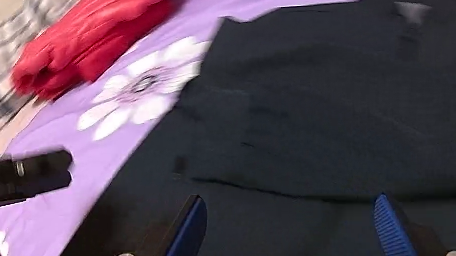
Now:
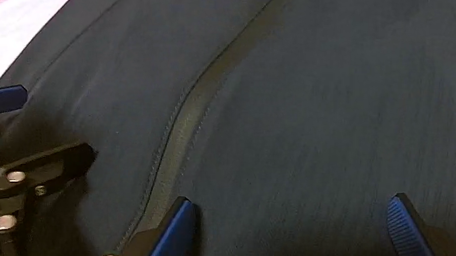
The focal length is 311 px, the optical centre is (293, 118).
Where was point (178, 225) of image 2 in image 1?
on the gripper
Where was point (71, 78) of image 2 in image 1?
out of view
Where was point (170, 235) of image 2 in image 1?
on the gripper
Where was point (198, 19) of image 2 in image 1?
out of view
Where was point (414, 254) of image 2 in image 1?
on the gripper
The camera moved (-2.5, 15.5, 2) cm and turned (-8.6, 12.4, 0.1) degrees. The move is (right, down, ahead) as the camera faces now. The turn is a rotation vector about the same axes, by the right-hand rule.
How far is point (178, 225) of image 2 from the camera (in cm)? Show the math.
In image 1: it moves with the camera, so can't triangulate
Depth ≈ 9.7 cm
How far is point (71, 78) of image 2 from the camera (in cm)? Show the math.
In image 1: out of view, so can't triangulate
Depth ≈ 17.8 cm
